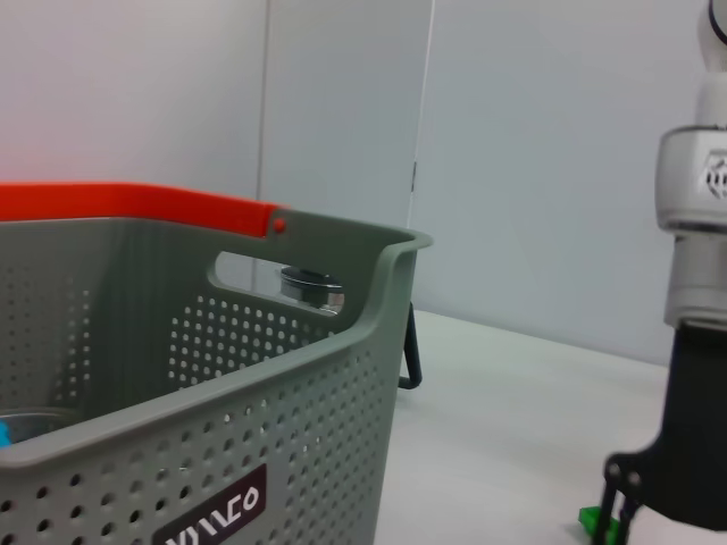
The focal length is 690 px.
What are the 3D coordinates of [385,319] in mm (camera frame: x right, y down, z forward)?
(14, 21, 335)

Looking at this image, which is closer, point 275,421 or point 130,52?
point 275,421

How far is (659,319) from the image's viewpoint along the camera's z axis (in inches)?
33.22

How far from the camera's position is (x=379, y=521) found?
0.452 meters

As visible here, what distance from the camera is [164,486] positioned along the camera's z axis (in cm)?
22.8

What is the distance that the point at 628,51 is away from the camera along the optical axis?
818 mm

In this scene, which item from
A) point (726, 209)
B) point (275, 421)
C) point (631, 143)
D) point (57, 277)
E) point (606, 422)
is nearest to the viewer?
point (275, 421)

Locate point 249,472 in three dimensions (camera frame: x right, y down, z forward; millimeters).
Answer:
(-41, 75, 265)

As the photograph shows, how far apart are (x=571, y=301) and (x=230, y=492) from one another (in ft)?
2.342

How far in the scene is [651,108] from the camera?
32.07 inches

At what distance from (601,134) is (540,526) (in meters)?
0.538

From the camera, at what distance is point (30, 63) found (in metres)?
0.441

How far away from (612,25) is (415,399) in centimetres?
50.8

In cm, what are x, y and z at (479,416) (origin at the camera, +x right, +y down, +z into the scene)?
(11.3, 12.7, 63.5)

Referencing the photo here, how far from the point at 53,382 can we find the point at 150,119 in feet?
0.676

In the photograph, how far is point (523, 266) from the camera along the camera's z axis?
0.916m

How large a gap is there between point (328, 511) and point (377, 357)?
77mm

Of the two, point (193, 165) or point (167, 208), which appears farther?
point (193, 165)

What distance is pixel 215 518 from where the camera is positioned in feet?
0.828

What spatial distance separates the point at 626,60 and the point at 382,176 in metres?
0.316

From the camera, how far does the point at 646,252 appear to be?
33.08 inches

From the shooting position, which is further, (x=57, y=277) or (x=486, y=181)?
(x=486, y=181)

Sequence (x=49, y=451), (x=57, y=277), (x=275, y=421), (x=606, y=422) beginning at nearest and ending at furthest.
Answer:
1. (x=49, y=451)
2. (x=275, y=421)
3. (x=57, y=277)
4. (x=606, y=422)
